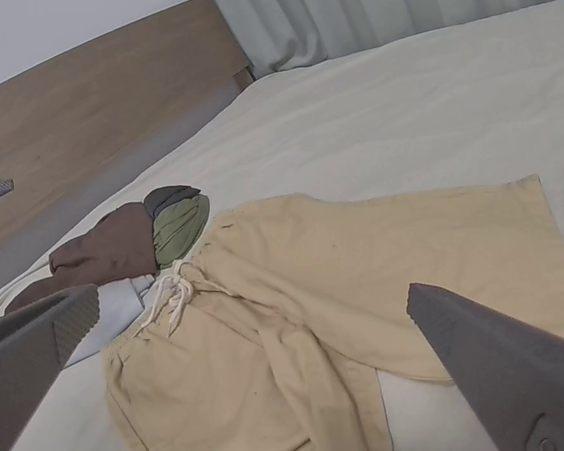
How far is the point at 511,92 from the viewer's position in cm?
47.1

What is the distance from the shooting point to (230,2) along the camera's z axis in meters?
1.149

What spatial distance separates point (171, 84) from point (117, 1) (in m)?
0.410

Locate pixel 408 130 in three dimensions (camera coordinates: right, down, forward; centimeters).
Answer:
(22.4, -15.5, 54.4)

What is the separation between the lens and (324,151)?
24.53 inches

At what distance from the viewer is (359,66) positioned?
946 millimetres

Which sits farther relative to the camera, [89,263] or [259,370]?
[89,263]

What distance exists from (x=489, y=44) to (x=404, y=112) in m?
0.345

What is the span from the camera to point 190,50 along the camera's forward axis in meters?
1.173

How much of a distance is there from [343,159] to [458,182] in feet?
0.720

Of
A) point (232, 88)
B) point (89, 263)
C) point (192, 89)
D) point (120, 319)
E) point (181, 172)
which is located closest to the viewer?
point (120, 319)

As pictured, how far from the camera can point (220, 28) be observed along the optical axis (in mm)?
1256

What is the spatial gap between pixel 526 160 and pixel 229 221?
0.421m

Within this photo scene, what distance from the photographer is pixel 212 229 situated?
0.524m

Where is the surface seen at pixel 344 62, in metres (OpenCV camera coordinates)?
(0.232, -0.561, 1.062)

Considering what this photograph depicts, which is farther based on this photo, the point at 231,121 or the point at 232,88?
the point at 232,88

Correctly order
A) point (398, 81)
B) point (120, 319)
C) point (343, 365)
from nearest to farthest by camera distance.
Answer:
point (343, 365) → point (120, 319) → point (398, 81)

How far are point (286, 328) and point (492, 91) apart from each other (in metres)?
0.525

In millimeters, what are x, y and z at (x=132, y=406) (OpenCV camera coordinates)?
(-157, 209, 340)

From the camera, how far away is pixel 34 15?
77.1 cm

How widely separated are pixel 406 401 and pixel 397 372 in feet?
0.080

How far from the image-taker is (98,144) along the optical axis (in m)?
0.956
